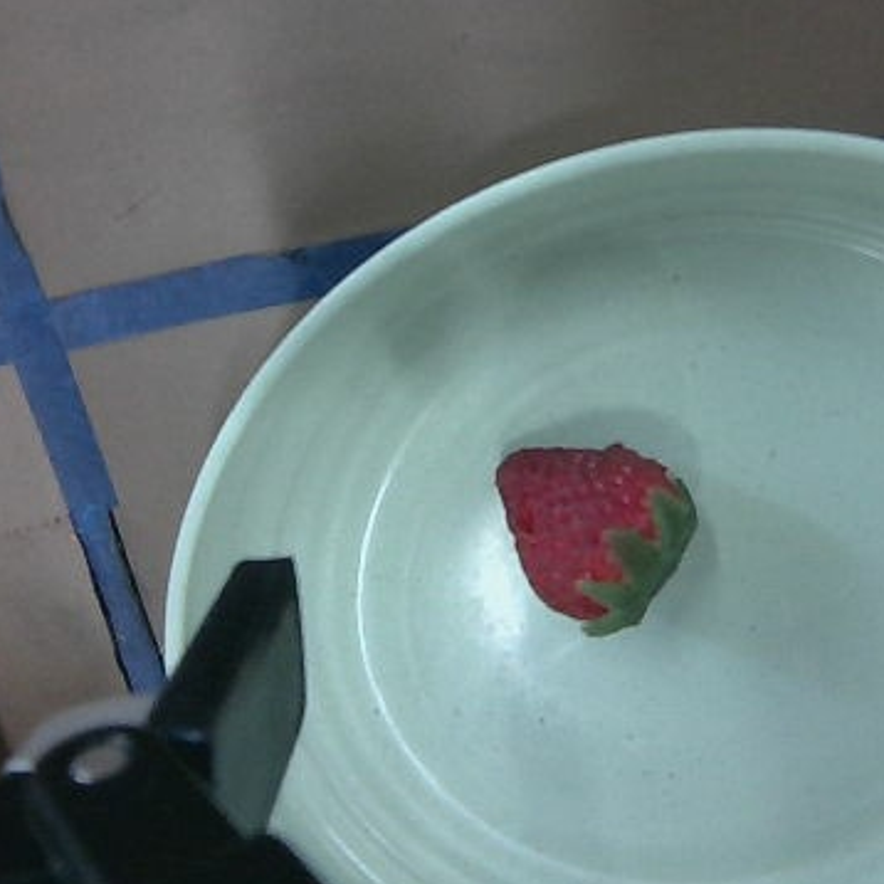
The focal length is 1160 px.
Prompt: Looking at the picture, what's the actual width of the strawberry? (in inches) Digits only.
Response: 1.3

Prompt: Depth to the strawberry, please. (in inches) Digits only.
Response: 7.5

